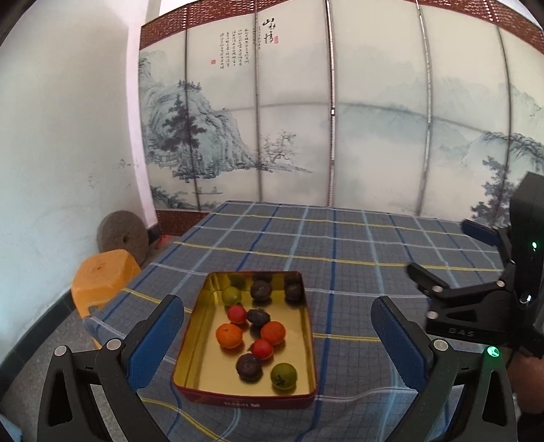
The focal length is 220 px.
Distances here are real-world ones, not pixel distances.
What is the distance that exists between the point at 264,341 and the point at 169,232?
179.6cm

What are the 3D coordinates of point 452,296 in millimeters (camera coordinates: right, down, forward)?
(137, 56, 120)

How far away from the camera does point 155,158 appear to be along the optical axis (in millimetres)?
1539

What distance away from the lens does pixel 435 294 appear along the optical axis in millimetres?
134

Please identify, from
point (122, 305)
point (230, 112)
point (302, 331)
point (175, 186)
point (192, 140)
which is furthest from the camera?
point (175, 186)

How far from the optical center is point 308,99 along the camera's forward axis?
1007mm

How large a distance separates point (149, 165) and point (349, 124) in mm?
1506

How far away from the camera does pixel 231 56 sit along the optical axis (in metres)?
1.101

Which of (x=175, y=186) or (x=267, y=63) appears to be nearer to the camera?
(x=267, y=63)

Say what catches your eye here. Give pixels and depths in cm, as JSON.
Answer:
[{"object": "fruit tin", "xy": [188, 351], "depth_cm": 26.7}]

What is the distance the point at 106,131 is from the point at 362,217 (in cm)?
176.6

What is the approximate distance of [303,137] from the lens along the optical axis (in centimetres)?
110.9

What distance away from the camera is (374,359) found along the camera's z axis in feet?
0.857

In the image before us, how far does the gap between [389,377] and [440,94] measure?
1.186 m

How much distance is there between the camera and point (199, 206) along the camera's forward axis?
162.5 centimetres

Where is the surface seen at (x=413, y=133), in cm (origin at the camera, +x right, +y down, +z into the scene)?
(68.5, -43.5, 86.7)

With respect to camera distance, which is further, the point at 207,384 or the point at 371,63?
the point at 371,63

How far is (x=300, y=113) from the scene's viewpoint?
3.494 feet
